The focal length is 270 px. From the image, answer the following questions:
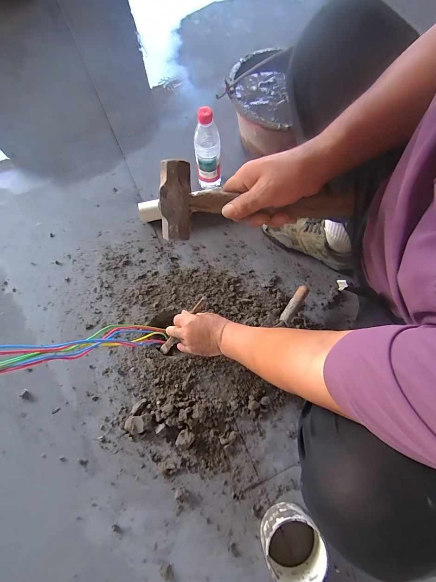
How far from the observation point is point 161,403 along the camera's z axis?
24.20 inches

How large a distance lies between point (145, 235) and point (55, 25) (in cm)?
94.4

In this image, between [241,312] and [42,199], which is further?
[42,199]

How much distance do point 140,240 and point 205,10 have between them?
0.940m

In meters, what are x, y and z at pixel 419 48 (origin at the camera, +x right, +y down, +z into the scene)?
(0.220, -0.264, 0.299)

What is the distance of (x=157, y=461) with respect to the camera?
0.590 m

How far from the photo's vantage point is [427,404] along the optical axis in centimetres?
18.6

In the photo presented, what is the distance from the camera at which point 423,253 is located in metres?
0.221

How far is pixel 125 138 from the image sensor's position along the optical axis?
851 millimetres

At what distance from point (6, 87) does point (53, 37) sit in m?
0.277

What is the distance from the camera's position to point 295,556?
21.65 inches

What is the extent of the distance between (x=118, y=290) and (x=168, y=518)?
1.678ft

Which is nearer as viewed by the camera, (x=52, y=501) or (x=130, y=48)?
(x=52, y=501)

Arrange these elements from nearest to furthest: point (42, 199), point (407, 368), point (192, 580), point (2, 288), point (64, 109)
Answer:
point (407, 368), point (192, 580), point (2, 288), point (42, 199), point (64, 109)

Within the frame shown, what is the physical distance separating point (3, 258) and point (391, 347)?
0.884 meters

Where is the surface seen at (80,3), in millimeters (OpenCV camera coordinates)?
(-569, -1185, 1132)

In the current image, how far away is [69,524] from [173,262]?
602mm

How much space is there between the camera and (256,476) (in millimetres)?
582

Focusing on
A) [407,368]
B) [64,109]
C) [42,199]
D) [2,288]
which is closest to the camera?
[407,368]

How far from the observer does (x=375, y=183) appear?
0.404 meters

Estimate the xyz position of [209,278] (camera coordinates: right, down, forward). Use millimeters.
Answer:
(-21, -33, 708)

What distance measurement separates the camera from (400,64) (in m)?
0.311
